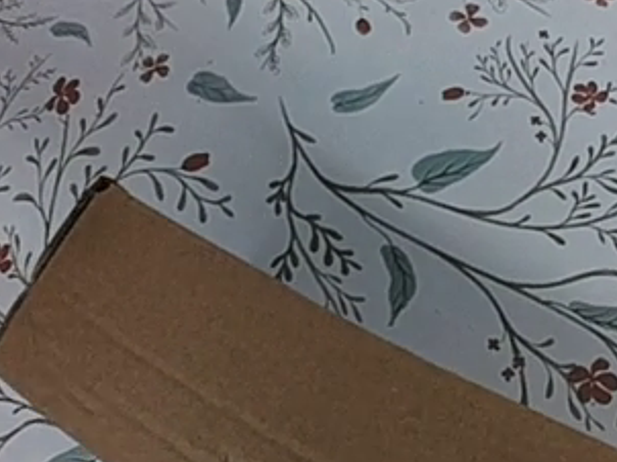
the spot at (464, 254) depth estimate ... 0.225 meters
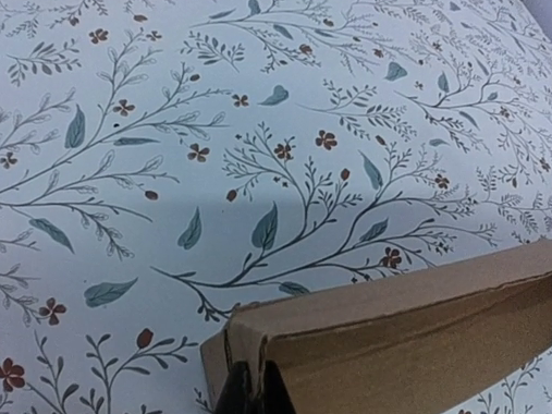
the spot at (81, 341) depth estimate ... 0.173 meters
